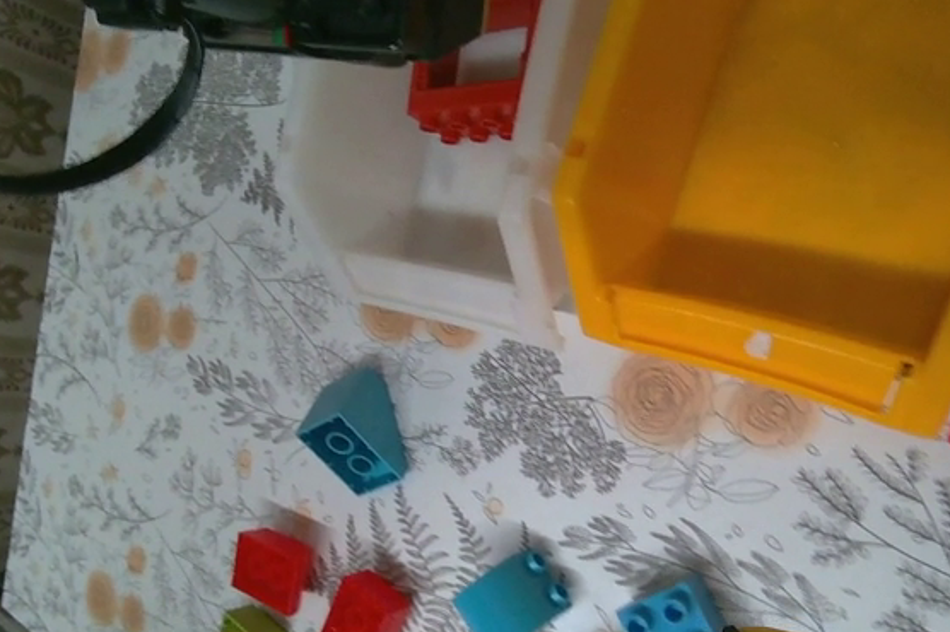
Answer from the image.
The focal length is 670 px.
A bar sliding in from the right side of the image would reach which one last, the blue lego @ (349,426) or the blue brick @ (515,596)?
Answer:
the blue lego
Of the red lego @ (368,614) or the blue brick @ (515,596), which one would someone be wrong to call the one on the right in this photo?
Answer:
the red lego
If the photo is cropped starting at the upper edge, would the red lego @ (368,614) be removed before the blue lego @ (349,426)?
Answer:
no
